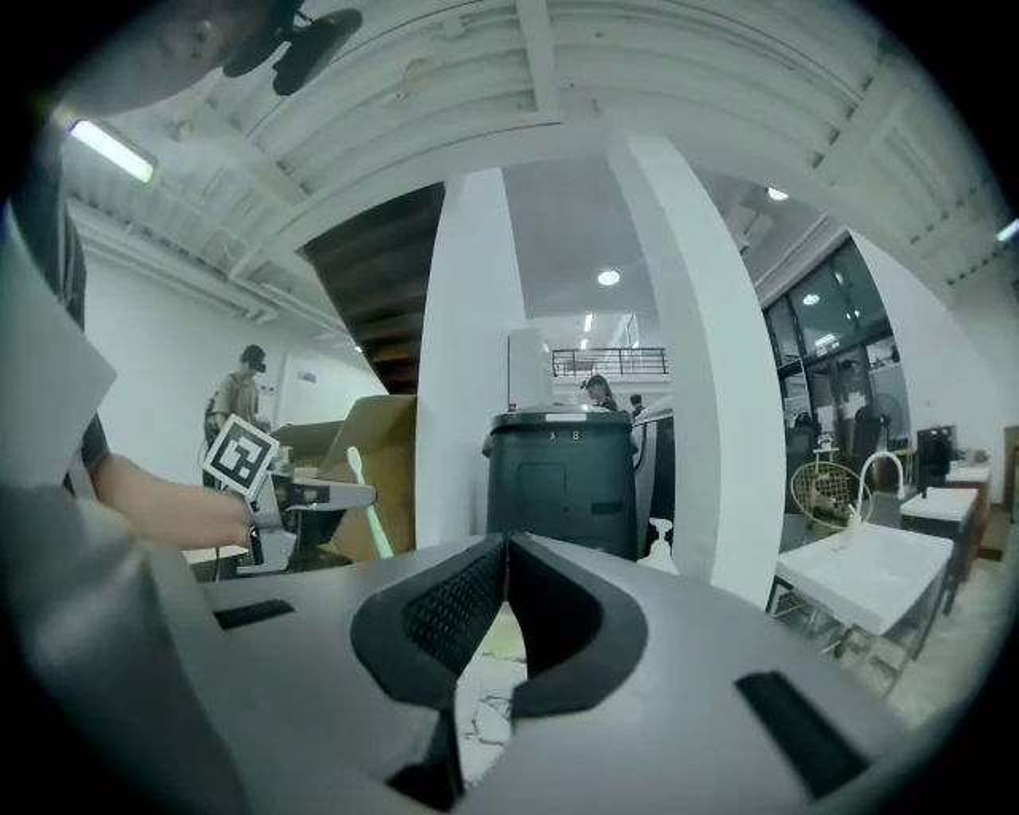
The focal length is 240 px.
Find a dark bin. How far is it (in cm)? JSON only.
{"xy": [572, 476], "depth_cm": 78.1}
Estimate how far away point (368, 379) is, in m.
3.696
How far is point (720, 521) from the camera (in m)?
0.404
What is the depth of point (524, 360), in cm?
195.1
